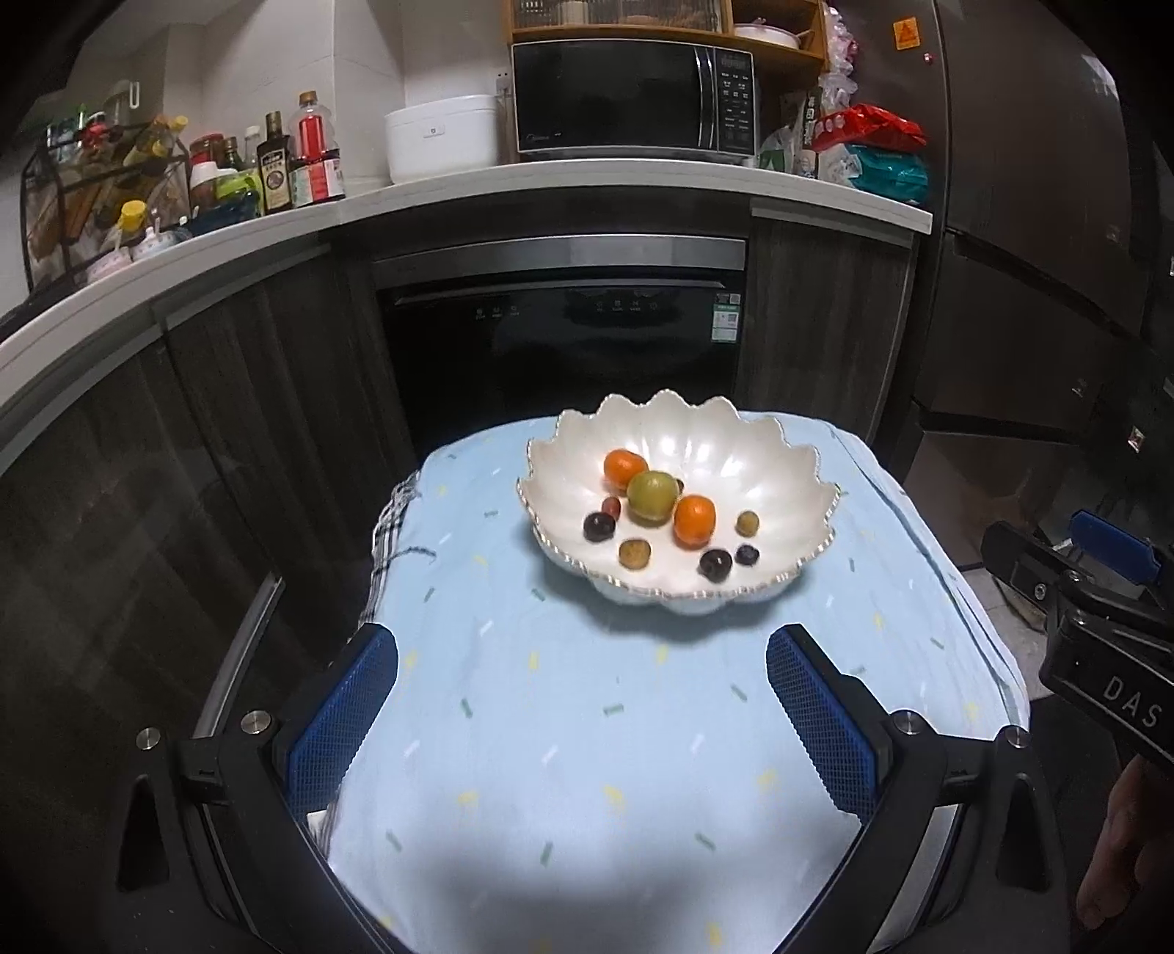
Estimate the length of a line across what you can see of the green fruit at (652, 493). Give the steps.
Real span ~ 4.8 cm
Edge pixels: (648, 524), (656, 471)
Span in the image = sqrt((656 - 648)**2 + (524 - 471)**2) = 54 px
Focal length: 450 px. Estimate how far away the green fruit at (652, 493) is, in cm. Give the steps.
Depth = focal length * real span / span in the image = 450 * 4.8 / 54 = 40.0 cm
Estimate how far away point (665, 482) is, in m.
0.391
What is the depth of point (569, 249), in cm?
57.7
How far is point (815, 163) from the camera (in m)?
0.584
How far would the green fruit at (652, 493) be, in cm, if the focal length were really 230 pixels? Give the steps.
Depth = focal length * real span / span in the image = 230 * 4.8 / 54 = 20.4 cm
